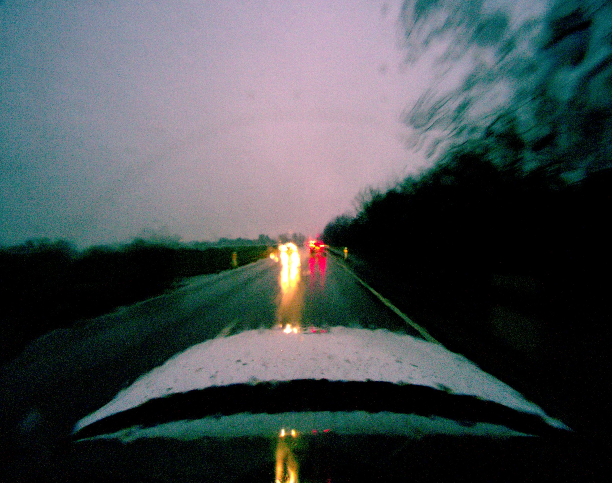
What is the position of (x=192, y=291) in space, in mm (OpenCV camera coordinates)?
(-4160, 1775, 8077)

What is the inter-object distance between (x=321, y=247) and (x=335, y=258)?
448 centimetres

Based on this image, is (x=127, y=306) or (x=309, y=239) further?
(x=309, y=239)

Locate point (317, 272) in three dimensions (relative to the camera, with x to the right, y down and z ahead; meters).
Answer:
(0.78, 3.47, 24.47)

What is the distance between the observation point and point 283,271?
40.8ft

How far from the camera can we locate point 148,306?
19.9ft

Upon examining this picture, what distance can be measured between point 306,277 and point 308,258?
14900 mm

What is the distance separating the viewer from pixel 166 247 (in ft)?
44.9

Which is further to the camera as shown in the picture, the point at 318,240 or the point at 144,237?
the point at 318,240

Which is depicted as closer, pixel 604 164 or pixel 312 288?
pixel 312 288

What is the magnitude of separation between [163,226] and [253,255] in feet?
44.1

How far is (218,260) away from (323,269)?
1869 centimetres

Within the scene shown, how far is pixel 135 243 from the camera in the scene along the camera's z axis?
13.8m

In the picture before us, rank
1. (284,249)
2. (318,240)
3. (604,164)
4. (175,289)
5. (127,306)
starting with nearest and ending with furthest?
(127,306)
(175,289)
(604,164)
(318,240)
(284,249)

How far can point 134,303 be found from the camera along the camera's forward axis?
667 cm

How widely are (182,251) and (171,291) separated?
789 cm

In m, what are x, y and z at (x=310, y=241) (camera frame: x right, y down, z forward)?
(0.06, 0.16, 24.74)

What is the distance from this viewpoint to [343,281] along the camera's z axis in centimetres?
873

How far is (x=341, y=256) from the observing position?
66.2 ft

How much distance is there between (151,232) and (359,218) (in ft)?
85.2

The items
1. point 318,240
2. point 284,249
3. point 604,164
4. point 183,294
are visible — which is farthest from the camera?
point 284,249

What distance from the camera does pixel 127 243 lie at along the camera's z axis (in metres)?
13.2

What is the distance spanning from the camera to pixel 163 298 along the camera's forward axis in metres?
7.36
